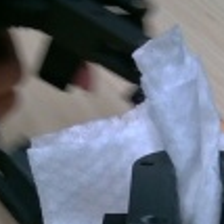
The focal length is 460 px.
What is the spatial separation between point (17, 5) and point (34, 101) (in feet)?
0.531

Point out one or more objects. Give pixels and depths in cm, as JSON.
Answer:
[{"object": "white wipe", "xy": [177, 114], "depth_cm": 11.3}]

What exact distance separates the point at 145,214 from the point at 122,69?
0.117 metres

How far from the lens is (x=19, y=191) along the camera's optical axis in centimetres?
13.8

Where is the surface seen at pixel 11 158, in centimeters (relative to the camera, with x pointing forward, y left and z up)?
(13.8, 3.0, -1.4)

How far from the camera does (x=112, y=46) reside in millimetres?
184

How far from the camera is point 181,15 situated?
429 millimetres

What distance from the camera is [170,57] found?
5.23 inches

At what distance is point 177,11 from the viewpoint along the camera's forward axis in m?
0.435

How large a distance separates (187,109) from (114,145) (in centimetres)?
2.0

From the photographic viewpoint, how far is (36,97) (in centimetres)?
34.0

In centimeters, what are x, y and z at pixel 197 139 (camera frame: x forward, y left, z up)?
(10.7, -2.1, -0.7)

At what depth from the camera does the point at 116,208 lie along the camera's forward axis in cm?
10.6

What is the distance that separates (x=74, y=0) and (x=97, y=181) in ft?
0.313

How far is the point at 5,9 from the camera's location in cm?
17.9

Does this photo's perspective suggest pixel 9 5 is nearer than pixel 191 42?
Yes
